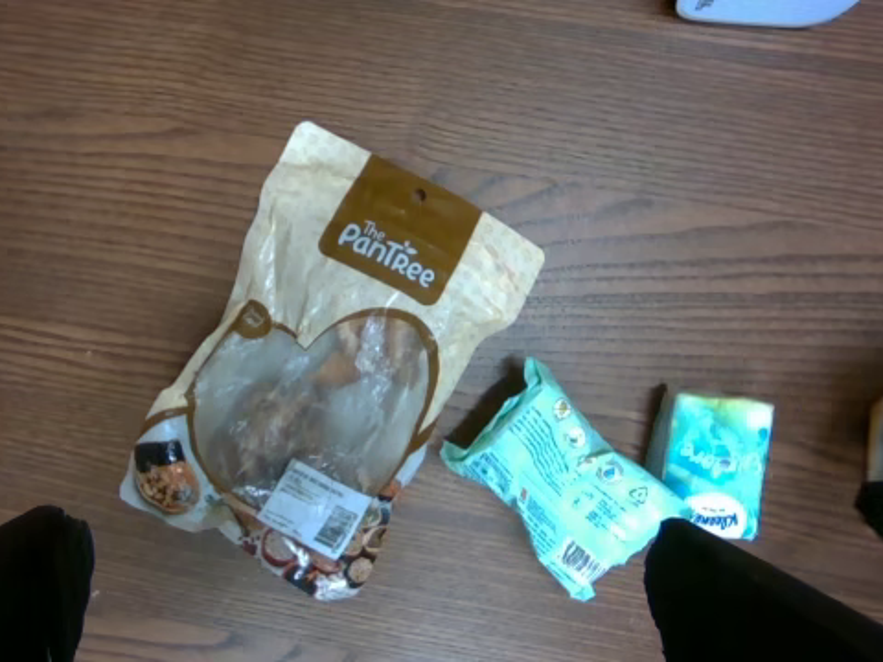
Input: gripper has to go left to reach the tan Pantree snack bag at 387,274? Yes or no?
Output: No
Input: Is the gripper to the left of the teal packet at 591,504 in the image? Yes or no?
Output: Yes
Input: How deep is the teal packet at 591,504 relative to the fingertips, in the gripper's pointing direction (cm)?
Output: 16.9 centimetres
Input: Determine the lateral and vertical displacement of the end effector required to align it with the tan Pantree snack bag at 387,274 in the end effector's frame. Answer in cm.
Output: 1.3 centimetres right, then 3.6 centimetres down
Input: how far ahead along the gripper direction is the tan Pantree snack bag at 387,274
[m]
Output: 0.216 metres
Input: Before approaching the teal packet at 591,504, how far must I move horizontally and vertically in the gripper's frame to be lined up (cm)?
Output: 12.0 centimetres right, then 14.5 centimetres down
